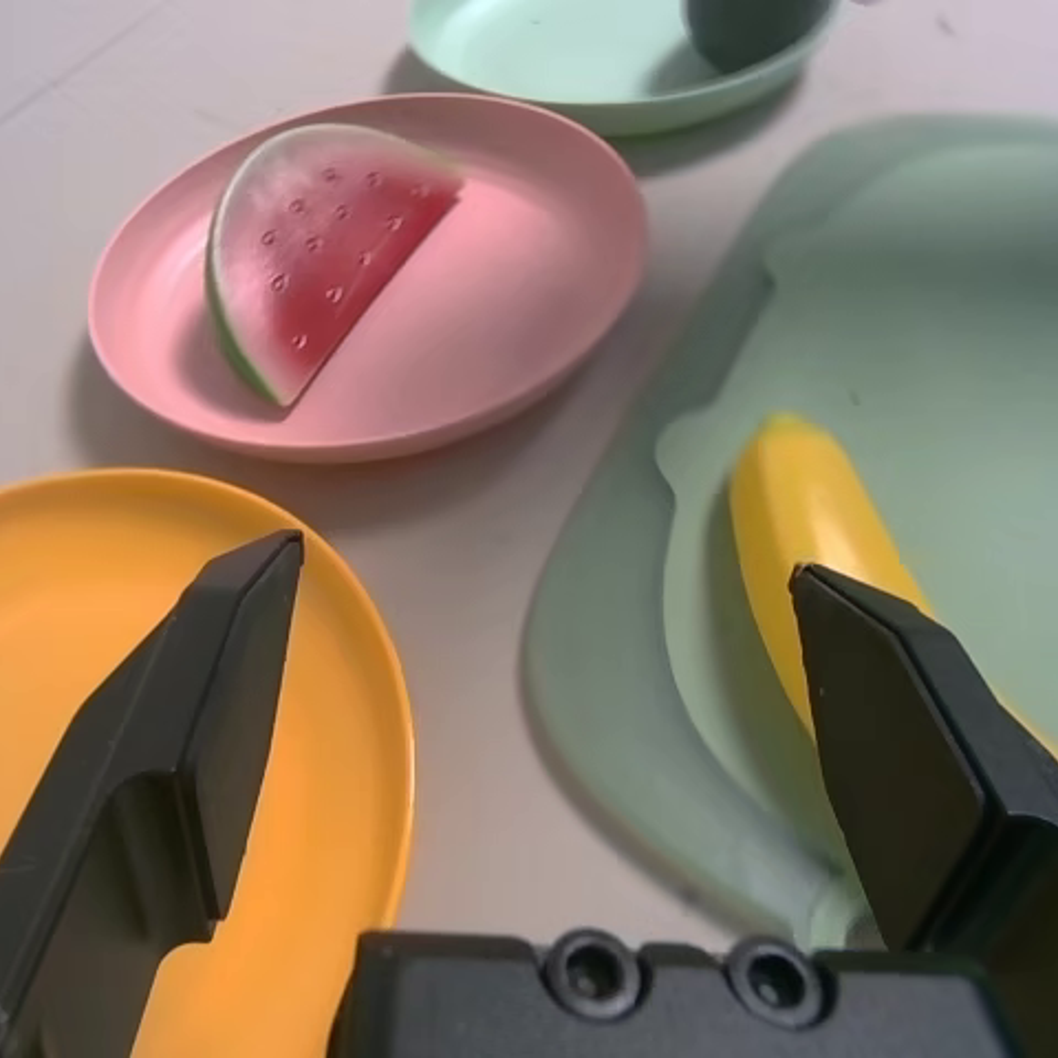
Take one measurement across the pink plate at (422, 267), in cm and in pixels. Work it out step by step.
True span ~ 19.6 cm
Edge pixels: (94, 349), (644, 212)
Span in the image = sqrt((644 - 94)**2 + (349 - 212)**2) = 567 px
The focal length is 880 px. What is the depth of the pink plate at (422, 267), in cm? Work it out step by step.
Depth = focal length * true span / span in the image = 880 * 19.6 / 567 = 30.4 cm
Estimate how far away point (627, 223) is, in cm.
30.4
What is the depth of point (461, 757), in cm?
22.2
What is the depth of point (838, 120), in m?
0.351
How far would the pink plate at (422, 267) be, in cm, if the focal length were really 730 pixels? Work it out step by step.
Depth = focal length * true span / span in the image = 730 * 19.6 / 567 = 25.2 cm
